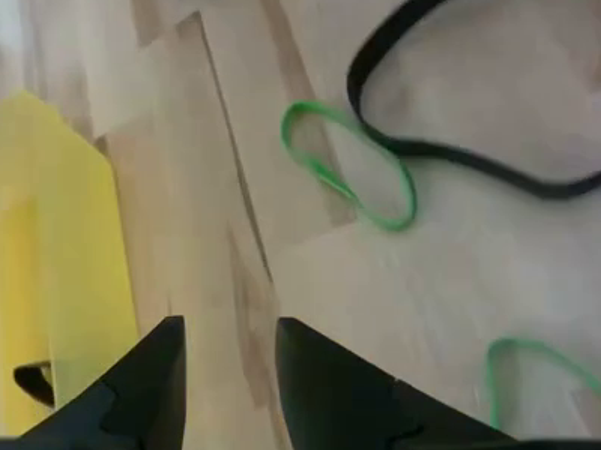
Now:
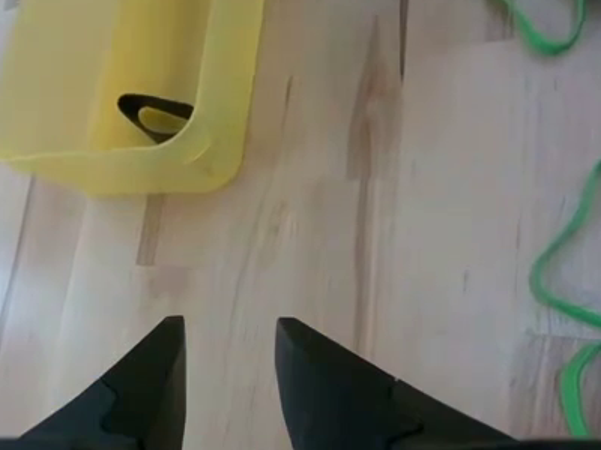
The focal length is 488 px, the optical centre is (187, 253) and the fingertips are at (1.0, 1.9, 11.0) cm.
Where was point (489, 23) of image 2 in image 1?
[328, 203]
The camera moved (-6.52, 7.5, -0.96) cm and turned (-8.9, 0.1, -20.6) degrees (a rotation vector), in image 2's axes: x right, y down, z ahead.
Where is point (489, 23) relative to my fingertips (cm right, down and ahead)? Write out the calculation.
Match in image 1: (328, 203)
Lens distortion: small
With the camera's turn undone = (328, 203) rotated by (8.9, -0.1, 20.6) degrees = (352, 181)
Disparity in y = 181 - 23 = 158 px
Pixels from centre = 181 - 253 = -72 px
Depth = (focal length * move down - pixels from centre * move ahead) / disparity = (488 * 7.5 - (-72) * (-0.96)) / 158 = (3660 - 69.12) / 158 = 3590.88 / 158 = 22.7 cm
Right of the camera ~ 14.2 cm
Down from the camera ~ -10.9 cm
From the fingertips = (right, down, depth) - fingertips = (14.2, -10.9, 22.7) - (1.0, 1.9, 11.0) = (13.2, -12.8, 11.7) cm
Would the fingertips close on that exact spot? no
